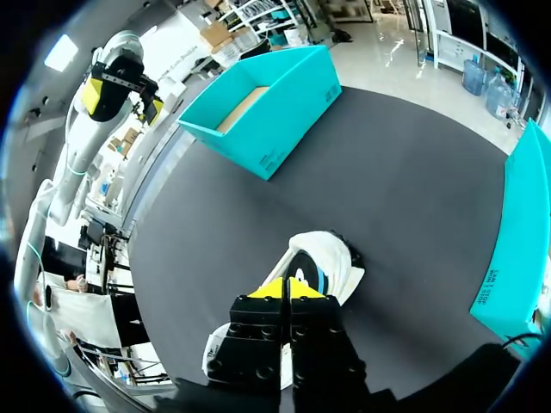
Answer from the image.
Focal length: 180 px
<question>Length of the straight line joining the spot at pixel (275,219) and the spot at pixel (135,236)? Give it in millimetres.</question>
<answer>764</answer>
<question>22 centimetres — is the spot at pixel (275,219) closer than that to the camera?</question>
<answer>Nope.</answer>
